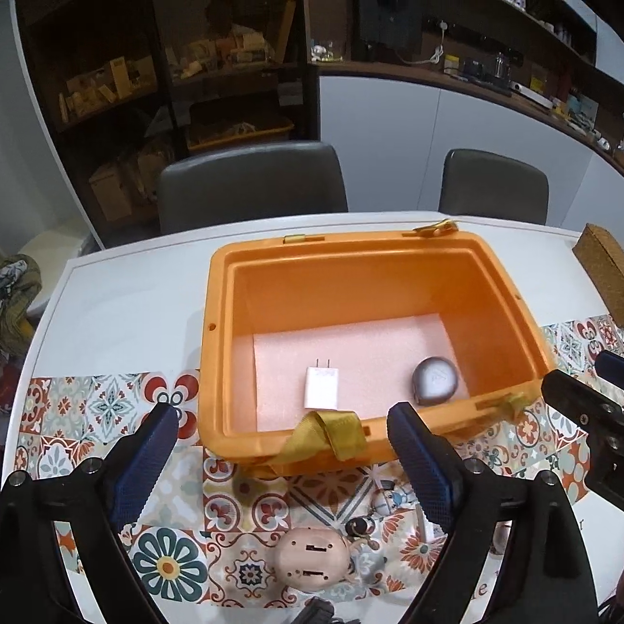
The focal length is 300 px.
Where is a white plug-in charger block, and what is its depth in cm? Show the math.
Location: (322, 380)
Endpoints: (305, 388), (338, 389)
Apparent size = √((338 - 305)² + (389 - 388)²) = 33 px
Real size ≈ 3.5 cm
Depth = focal length × real size / apparent size = 300 × 3.5 / 33 = 31.8 cm
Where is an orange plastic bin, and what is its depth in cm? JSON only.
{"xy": [290, 287], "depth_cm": 30.7}
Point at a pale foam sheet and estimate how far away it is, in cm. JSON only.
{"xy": [375, 356], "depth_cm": 34.6}
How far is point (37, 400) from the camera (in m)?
0.34
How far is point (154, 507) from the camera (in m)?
0.27
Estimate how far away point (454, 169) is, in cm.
47.2
